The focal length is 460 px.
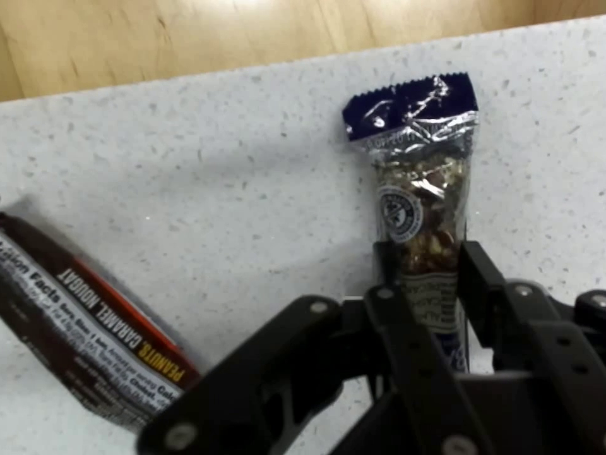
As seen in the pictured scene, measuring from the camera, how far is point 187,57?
0.311m

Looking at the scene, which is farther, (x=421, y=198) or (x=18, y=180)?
(x=18, y=180)

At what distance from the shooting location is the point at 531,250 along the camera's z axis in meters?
0.176

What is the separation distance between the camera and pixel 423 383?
0.082 metres

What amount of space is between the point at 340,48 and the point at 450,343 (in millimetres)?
213

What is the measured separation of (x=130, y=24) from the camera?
307 mm

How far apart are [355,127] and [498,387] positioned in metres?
0.100

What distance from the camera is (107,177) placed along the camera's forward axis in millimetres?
180

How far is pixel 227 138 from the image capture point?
17.1 centimetres

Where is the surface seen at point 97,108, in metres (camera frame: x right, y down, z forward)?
(-0.073, -0.042, 0.171)

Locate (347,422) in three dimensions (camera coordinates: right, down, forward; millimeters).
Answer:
(20, 86, 204)

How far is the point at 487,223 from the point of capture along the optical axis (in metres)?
0.174

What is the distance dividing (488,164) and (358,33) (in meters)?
0.169

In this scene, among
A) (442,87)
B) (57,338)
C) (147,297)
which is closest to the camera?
(442,87)

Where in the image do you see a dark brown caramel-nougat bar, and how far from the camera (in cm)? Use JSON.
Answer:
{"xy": [76, 321], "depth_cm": 17.4}

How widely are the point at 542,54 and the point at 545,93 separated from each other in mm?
13

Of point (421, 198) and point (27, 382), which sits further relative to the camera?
point (27, 382)

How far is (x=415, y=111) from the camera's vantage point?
153 millimetres
